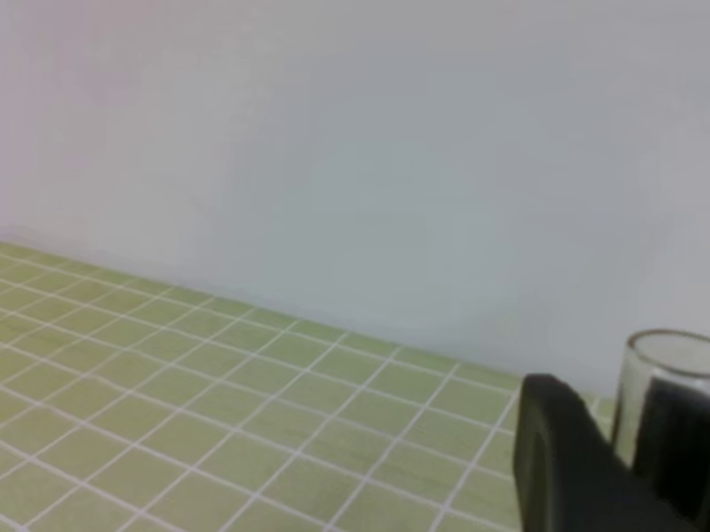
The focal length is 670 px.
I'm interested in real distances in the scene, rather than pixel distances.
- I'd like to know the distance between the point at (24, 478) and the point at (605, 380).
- Looks like 36.3 centimeters.
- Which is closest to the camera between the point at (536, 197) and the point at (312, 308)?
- It looks like the point at (536, 197) is nearer.
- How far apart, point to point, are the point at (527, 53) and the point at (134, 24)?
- Looks like 31.3 centimeters.
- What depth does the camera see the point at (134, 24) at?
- 53.3 centimeters from the camera.
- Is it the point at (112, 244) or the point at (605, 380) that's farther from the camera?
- I'd go with the point at (112, 244).
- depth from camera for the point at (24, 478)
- The point at (24, 478) sits about 39.5 centimeters away.
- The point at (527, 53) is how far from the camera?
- It's 38.8 centimeters away.
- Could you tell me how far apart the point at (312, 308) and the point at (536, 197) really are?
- I get 21.1 centimeters.
